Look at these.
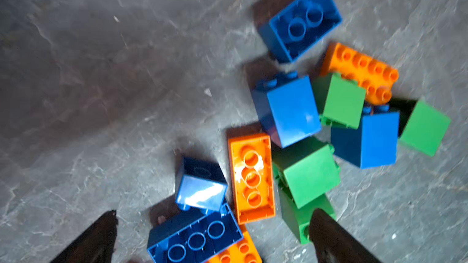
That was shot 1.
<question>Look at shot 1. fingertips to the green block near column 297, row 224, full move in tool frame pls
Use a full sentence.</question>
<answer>In the end effector's own frame, reaching the green block near column 297, row 224 takes a move of 6.6 cm to the right, 6.1 cm down and 4.1 cm forward.</answer>
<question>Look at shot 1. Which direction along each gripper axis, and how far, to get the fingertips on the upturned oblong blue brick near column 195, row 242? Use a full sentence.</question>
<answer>To bring the fingertips to the upturned oblong blue brick near column 195, row 242, the gripper must move 1.2 cm to the left, 6.9 cm down and 3.4 cm forward.</answer>
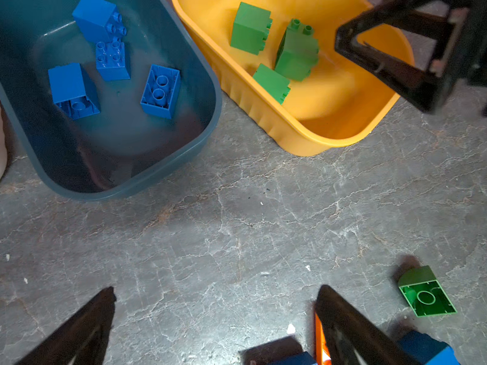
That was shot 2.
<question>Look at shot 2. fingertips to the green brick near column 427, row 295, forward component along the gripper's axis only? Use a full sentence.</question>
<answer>The approach depth from the fingertips to the green brick near column 427, row 295 is about 7.3 cm.</answer>
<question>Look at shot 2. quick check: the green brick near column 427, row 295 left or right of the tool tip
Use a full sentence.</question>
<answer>With the gripper as reference, the green brick near column 427, row 295 sits to the right.</answer>
